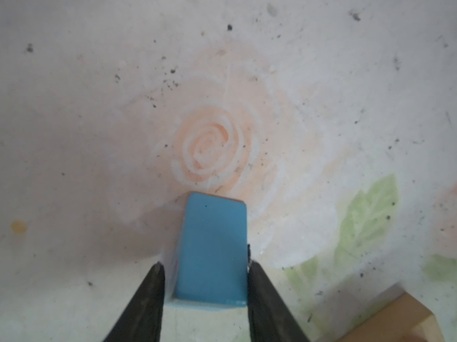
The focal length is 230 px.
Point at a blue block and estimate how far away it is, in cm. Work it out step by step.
Location: (211, 256)
Edge pixels: (176, 249), (247, 253)
Span in the image = sqrt((247 - 176)^2 + (253 - 249)^2) = 71 px
Real span ≈ 2.9 cm
Depth = focal length * real span / span in the image = 230 * 2.9 / 71 = 9.4 cm
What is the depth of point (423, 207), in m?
0.123
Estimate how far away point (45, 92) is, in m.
0.090
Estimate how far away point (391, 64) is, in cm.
10.8
